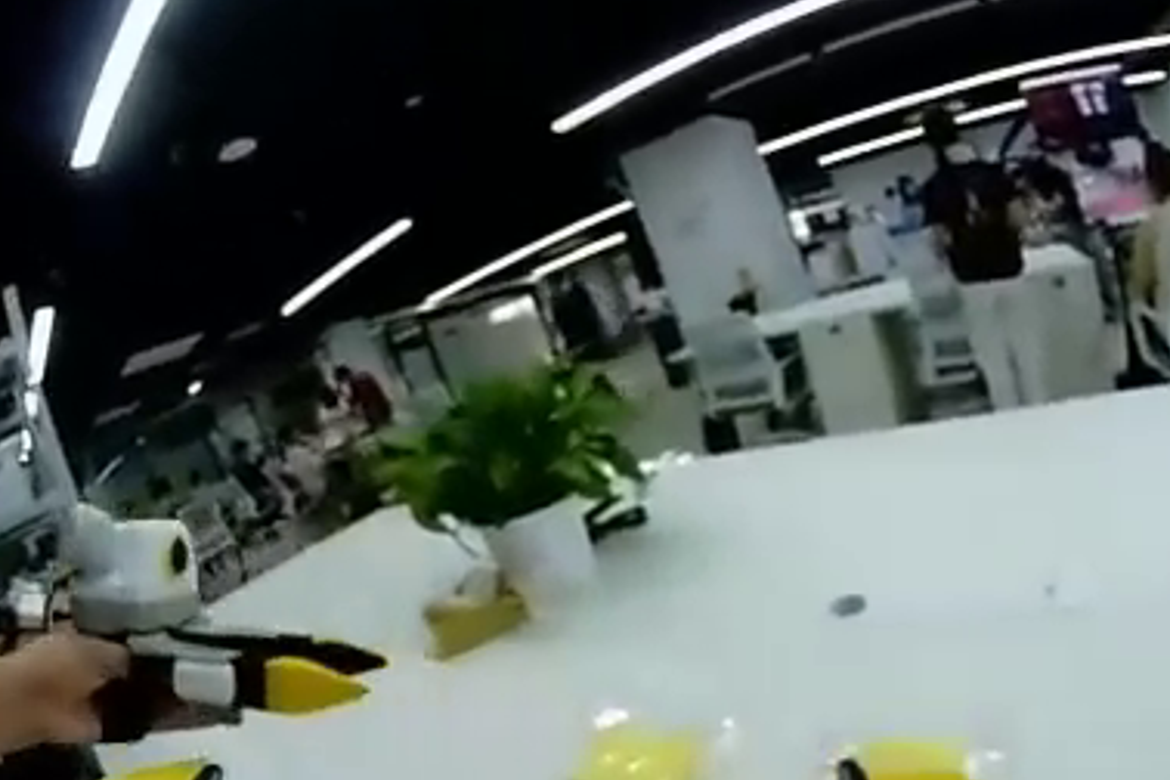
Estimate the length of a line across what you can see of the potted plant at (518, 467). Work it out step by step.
Real span ≈ 27.2 cm
Opposite edges: (476, 527), (587, 371)
Span in the image = √((587 − 476)² + (527 − 371)²) = 191 px
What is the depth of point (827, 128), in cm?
521.5
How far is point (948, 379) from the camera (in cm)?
266.9
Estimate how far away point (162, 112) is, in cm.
250.7
